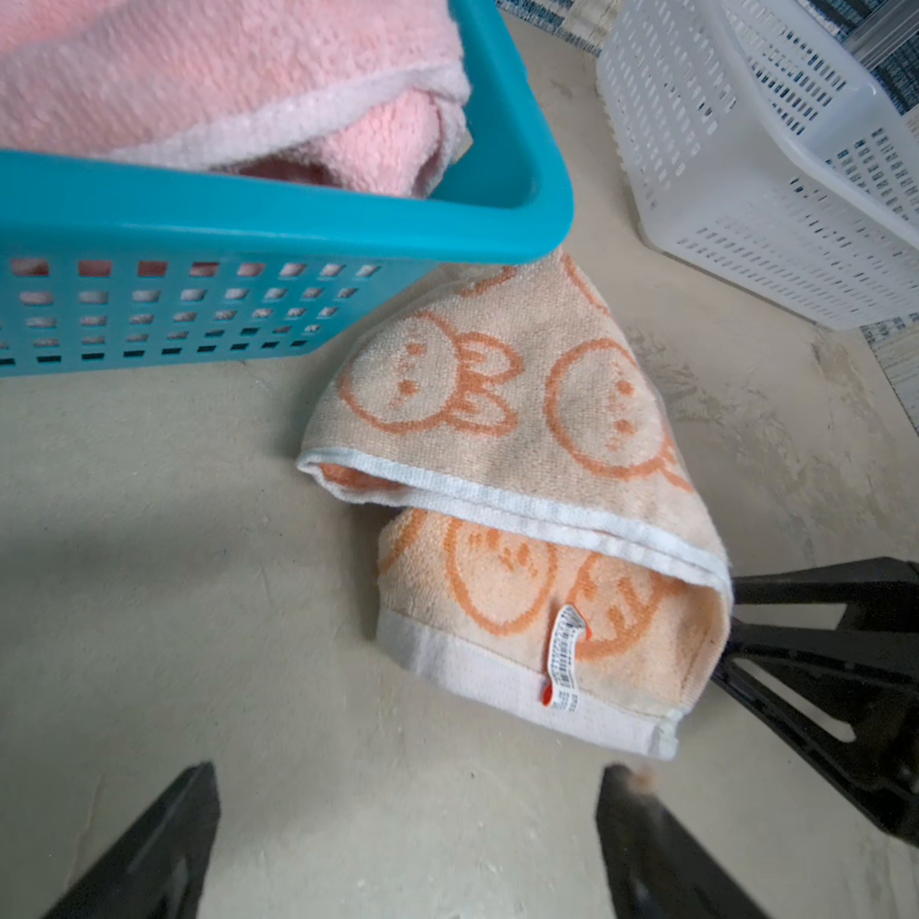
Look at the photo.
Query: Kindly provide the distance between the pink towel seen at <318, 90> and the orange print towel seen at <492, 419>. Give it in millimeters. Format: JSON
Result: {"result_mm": 108}
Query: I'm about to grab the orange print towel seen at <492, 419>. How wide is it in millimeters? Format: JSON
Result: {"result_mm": 118}
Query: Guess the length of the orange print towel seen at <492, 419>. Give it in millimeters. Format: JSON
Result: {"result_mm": 172}
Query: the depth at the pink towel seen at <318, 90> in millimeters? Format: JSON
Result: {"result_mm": 99}
